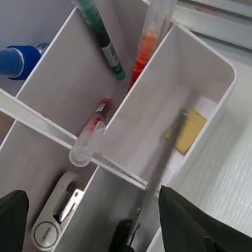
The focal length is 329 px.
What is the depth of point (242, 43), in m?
0.295
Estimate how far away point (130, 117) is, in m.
0.228
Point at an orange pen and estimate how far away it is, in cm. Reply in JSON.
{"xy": [148, 31], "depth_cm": 20.0}
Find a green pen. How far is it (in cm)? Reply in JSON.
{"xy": [90, 3], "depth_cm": 18.7}
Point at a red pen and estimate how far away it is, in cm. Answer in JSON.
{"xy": [96, 118], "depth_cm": 21.2}
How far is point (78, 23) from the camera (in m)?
0.201
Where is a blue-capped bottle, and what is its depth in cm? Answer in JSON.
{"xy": [10, 60], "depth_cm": 19.7}
